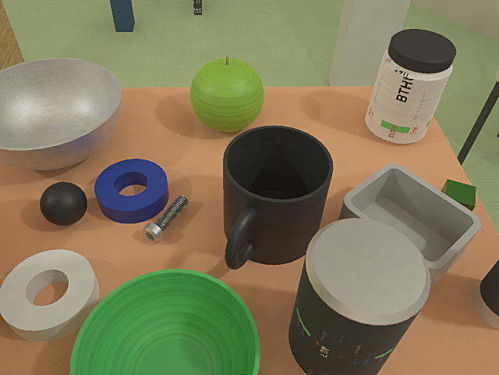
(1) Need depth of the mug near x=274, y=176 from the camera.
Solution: 428 mm.
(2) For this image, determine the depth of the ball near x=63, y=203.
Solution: 381 mm.
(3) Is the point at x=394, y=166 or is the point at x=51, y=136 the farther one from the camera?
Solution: The point at x=51, y=136.
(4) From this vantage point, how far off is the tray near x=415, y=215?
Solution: 423 mm.
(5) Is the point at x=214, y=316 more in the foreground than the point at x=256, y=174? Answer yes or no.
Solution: Yes.
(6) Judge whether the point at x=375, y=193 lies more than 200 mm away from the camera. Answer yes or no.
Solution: Yes.
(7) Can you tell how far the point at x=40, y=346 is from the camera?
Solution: 331 mm.
